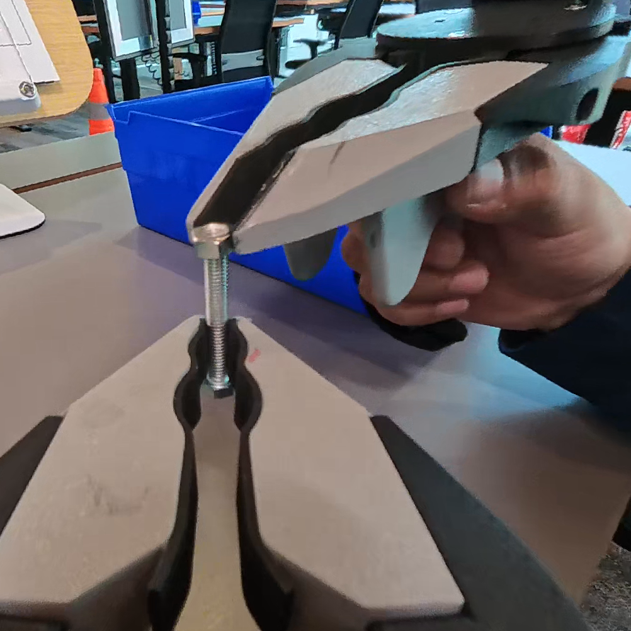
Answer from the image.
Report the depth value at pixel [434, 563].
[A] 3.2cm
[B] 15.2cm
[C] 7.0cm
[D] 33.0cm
C
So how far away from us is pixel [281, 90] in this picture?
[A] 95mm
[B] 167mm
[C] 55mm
B
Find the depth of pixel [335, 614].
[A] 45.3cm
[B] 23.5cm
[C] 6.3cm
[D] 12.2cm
C
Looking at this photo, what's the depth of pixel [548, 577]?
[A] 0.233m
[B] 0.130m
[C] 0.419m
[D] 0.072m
D
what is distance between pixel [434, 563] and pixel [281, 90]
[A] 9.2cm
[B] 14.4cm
B
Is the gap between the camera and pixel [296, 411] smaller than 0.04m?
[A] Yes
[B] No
B
